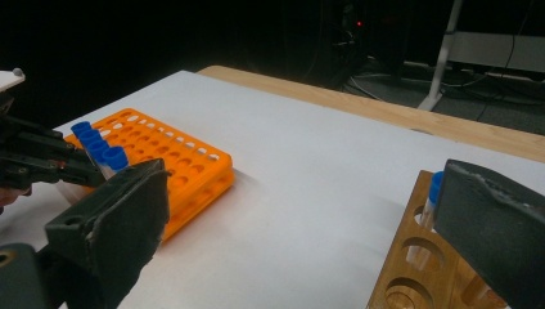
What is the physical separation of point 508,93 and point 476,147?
1704 mm

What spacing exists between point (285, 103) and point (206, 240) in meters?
0.292

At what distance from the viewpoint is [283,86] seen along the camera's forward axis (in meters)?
0.600

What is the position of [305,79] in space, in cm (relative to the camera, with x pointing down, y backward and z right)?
(-44.5, -166.1, 19.8)

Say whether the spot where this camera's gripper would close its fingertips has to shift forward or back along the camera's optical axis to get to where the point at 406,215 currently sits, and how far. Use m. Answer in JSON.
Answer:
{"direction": "forward", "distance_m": 0.070}

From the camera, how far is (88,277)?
57 mm

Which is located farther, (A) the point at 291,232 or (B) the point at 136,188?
(A) the point at 291,232

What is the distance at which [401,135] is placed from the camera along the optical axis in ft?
1.276

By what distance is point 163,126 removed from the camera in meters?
0.381

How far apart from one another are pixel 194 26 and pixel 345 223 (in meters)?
1.430

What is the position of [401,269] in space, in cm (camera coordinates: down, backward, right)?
(6.4, -15.4, 7.2)

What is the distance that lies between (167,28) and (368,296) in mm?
1379

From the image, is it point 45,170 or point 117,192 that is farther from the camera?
point 45,170

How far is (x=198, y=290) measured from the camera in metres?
0.247

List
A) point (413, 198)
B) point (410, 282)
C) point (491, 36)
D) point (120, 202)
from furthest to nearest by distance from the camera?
point (491, 36) > point (413, 198) > point (410, 282) > point (120, 202)

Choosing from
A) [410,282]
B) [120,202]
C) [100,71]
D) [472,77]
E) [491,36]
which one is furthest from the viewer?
[472,77]

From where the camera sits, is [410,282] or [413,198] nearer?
[410,282]

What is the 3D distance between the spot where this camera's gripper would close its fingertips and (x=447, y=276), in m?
0.110

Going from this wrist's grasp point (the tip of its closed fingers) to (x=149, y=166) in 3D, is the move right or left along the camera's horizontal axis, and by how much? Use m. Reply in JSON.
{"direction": "left", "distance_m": 0.044}

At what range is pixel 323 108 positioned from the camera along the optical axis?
47.1 centimetres

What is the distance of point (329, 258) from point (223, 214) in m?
0.125

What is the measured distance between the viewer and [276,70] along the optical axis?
1693mm

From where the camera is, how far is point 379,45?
185.6cm

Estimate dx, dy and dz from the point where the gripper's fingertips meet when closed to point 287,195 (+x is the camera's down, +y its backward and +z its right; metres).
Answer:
(0.041, -0.213, 0.009)

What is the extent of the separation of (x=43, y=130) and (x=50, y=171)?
0.059 metres

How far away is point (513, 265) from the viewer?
6.3 cm

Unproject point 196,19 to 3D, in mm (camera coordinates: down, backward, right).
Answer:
(-684, -1419, -387)
